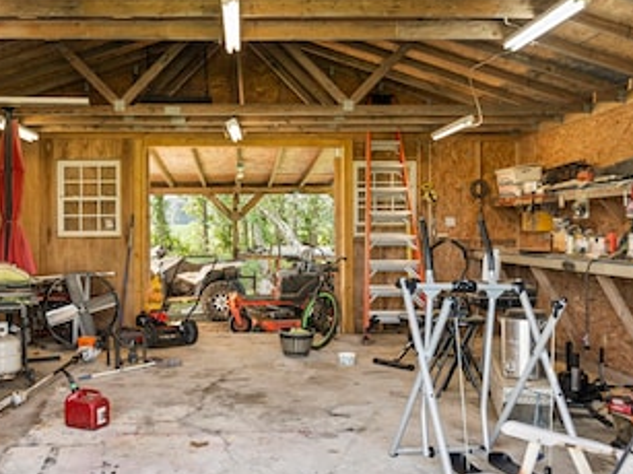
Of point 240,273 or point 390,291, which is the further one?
point 240,273

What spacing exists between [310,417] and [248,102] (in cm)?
503

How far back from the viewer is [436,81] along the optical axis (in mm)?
7998

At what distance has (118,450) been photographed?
3990 mm

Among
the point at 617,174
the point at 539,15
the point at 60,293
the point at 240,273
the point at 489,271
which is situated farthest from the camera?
the point at 240,273

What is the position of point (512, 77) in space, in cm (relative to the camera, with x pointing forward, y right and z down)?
(747, 207, -175)

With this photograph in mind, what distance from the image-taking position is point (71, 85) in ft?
27.1

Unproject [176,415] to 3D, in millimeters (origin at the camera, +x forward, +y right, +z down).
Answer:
(4820, -1116, 1411)

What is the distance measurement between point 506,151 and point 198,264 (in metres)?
6.14

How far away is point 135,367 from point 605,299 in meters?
5.09

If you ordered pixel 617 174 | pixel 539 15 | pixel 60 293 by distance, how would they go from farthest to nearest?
pixel 60 293 → pixel 617 174 → pixel 539 15

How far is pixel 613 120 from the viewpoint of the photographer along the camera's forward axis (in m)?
7.25

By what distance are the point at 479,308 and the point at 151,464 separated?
420 cm

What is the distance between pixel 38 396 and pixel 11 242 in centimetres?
170

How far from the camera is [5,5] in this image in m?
4.51

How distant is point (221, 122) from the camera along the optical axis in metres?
8.03

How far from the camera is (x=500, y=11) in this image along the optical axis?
5.12m

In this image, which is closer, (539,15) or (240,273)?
(539,15)

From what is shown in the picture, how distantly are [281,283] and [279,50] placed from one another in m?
3.14

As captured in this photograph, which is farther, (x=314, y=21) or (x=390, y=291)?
(x=390, y=291)

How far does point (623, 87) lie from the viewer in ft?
22.6

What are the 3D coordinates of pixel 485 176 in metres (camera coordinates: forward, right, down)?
(9.56, 2.31, -0.85)

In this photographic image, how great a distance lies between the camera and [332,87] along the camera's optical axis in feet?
25.0
